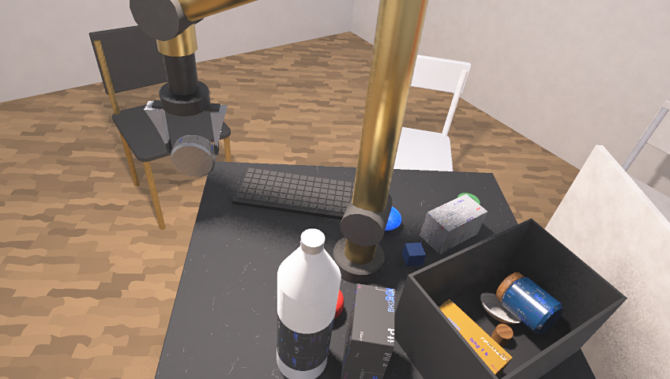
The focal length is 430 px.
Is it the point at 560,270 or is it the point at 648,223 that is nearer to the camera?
the point at 560,270

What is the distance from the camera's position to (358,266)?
0.87 metres

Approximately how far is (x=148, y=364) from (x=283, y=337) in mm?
1271

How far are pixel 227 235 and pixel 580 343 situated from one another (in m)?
0.71

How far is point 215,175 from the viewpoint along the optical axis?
1.08 metres

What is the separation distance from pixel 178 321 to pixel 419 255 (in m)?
0.49

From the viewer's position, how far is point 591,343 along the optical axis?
45.69 inches

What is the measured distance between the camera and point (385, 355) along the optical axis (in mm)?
628

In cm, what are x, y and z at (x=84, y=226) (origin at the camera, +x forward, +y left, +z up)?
(213.0, 123.6, -18.1)

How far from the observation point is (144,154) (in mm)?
1867

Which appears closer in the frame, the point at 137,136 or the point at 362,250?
the point at 362,250

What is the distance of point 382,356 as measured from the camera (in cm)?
63.0

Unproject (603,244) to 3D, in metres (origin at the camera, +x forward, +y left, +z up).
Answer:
(1.130, -0.701, -0.144)

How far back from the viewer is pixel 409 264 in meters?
0.92

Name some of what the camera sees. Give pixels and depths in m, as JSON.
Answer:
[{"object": "block", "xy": [413, 254], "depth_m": 0.906}, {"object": "box", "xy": [369, 333], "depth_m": 0.620}, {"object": "jar", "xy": [529, 302], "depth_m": 0.777}]

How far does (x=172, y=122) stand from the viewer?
206.1cm

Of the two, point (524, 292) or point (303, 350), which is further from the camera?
point (524, 292)

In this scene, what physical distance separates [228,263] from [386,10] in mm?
582
